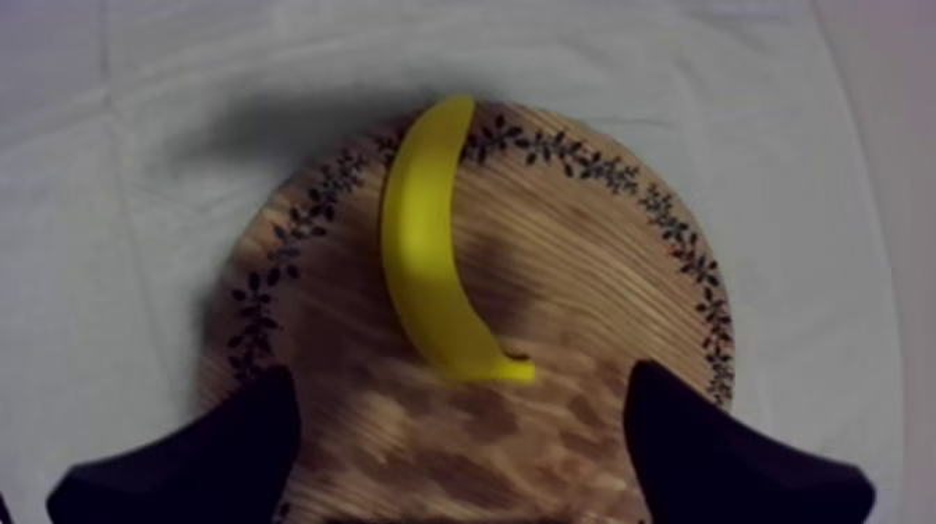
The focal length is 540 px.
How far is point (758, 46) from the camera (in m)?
0.347
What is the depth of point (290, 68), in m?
0.255
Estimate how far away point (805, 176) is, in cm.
35.3
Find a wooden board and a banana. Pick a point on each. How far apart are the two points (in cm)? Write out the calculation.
Wooden board: pixel (599, 293), depth ≈ 29.5 cm
Banana: pixel (424, 265), depth ≈ 23.5 cm
Offset across the image ≈ 9.1 cm
Depth offset = 29.5 − 23.5 = 6.0 cm
Straight-line distance = √(offset across the image² + depth offset²) = √(9.1² + 6.0²) = 10.9 cm
